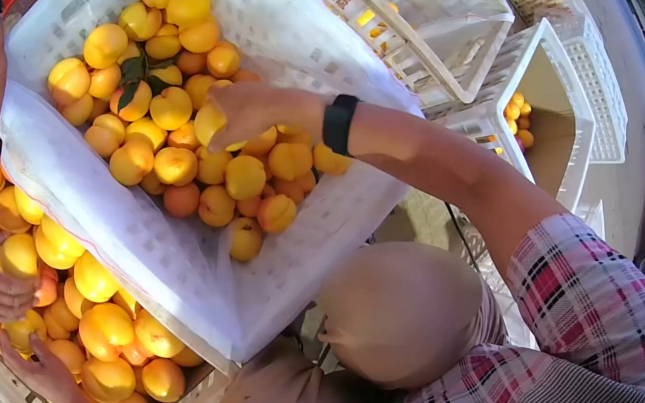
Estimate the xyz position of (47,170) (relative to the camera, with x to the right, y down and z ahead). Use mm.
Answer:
(-273, -38, 209)

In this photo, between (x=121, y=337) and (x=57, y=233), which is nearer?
(x=57, y=233)

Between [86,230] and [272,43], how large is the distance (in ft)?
1.188

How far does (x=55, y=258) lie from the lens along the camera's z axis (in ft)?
0.795

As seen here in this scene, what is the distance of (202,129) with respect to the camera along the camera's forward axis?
14.58 inches

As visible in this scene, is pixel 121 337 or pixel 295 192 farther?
pixel 295 192

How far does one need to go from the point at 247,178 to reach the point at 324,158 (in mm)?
130

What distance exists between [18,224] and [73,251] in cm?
11.7

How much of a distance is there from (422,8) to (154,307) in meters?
0.805

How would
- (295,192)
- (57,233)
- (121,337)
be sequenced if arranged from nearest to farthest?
(57,233)
(121,337)
(295,192)

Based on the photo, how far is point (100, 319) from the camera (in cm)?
26.5

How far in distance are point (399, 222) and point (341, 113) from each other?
0.497 metres

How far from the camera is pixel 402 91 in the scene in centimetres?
33.4

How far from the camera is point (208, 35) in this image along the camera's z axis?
435 mm

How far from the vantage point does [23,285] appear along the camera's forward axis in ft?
0.689

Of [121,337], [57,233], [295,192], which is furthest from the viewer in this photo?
[295,192]

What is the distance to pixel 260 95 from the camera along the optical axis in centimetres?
30.0

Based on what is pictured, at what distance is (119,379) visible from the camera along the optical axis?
26.9 cm

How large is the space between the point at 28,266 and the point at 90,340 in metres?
0.123

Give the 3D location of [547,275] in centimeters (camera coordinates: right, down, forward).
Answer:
(14.9, 4.4, 15.2)

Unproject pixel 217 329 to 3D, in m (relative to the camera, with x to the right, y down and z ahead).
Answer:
(-0.106, 0.132, 0.279)

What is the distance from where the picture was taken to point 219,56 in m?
0.470
